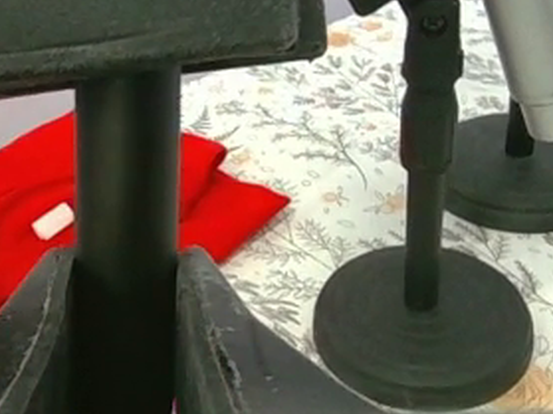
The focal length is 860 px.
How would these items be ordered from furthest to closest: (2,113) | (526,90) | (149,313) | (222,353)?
(2,113) > (526,90) > (149,313) > (222,353)

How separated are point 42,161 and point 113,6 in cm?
50.1

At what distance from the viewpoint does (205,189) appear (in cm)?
55.3

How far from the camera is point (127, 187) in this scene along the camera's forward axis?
122 mm

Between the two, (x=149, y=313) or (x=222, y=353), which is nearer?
(x=222, y=353)

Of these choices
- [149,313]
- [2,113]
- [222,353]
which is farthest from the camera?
[2,113]

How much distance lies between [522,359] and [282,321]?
122 millimetres

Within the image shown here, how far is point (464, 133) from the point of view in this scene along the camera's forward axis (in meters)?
0.59

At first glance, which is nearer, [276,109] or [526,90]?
[526,90]

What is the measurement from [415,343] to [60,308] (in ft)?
1.15

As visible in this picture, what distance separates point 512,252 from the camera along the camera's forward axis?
522 millimetres

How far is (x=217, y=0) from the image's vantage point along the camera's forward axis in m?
0.10

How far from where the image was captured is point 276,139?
63.2 centimetres

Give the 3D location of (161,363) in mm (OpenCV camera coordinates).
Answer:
(-18, 23, 129)

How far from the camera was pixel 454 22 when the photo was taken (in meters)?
0.36

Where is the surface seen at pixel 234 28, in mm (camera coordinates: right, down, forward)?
(-5, -22, 105)

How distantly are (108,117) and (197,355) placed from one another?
0.04 metres

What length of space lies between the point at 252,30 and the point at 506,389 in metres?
0.37

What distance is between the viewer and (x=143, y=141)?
121mm

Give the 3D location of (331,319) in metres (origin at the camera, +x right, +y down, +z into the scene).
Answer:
(0.027, 0.059, 0.463)

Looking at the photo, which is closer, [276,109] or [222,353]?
[222,353]

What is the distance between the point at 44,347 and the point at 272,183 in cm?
49.6

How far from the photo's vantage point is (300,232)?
1.795ft
